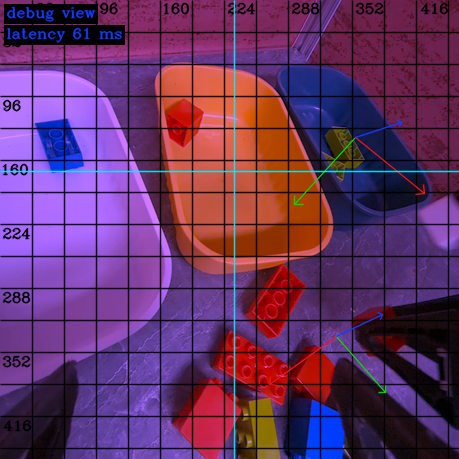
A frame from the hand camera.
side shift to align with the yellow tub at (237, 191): Right: 4.5 cm
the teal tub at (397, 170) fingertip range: 41.8 cm
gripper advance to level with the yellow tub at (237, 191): 25.2 cm
